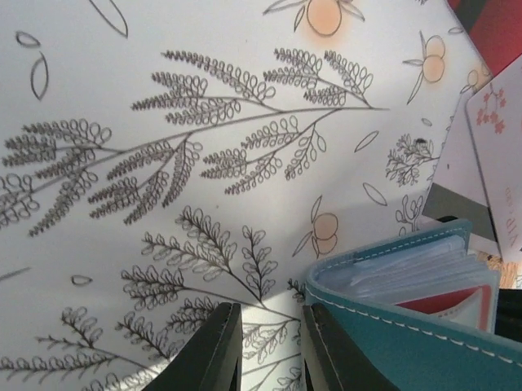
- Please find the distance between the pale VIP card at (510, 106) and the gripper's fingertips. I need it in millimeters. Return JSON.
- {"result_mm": 129}
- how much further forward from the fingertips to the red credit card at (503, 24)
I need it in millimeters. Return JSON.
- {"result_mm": 75}
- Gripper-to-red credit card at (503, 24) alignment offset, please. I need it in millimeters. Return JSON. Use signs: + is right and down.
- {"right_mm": 86, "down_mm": -74}
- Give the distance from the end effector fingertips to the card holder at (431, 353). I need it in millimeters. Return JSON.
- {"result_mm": 39}
